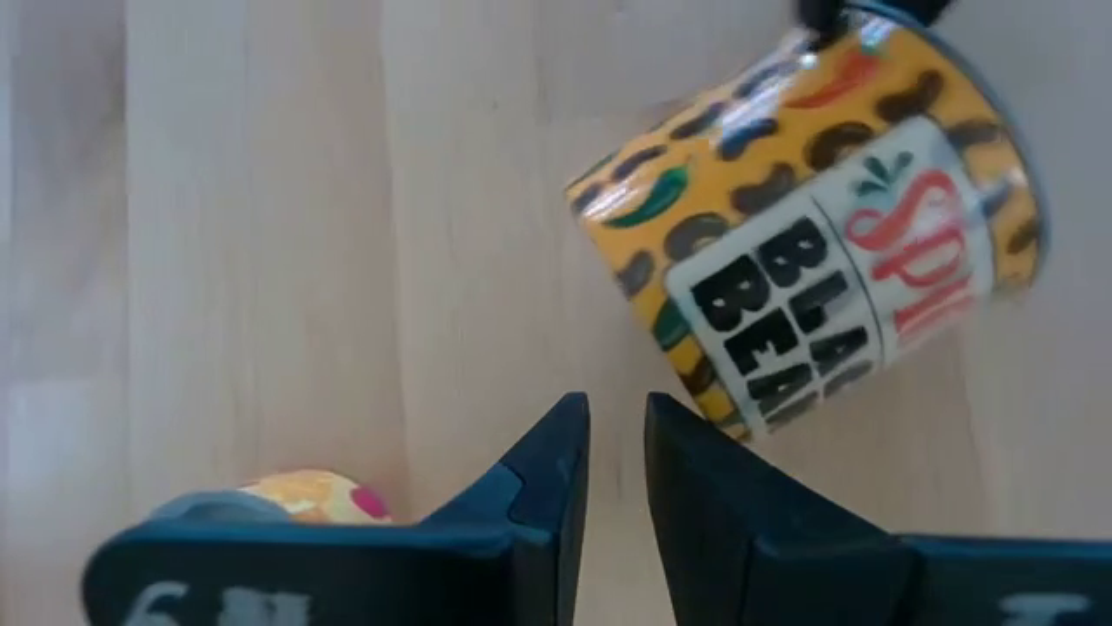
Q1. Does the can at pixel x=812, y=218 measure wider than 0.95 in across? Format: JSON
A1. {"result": true}

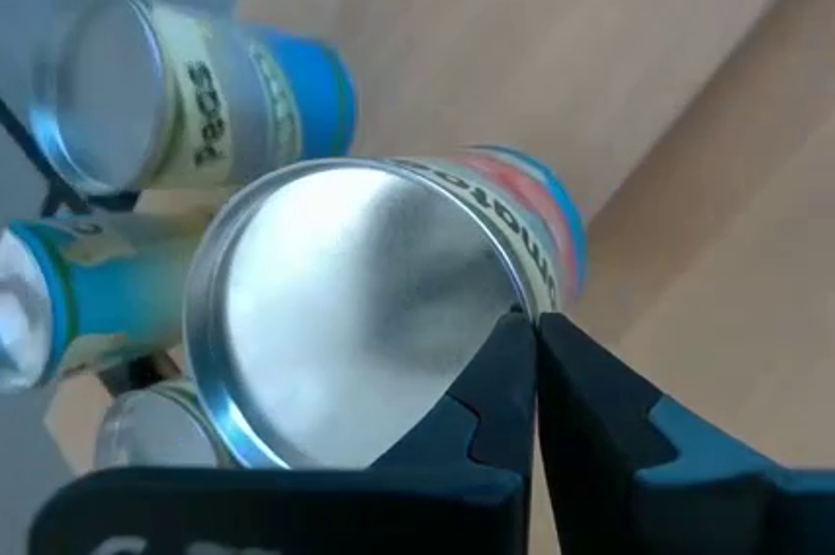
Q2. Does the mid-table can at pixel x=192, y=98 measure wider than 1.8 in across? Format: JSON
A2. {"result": true}

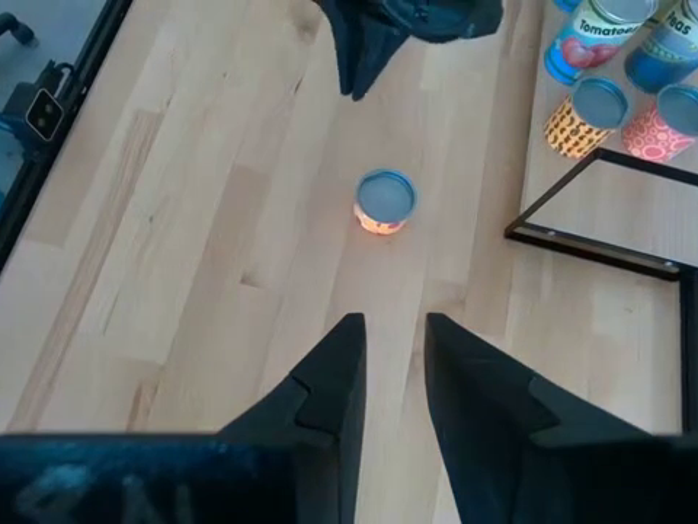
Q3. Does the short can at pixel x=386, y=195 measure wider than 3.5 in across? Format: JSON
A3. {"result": false}

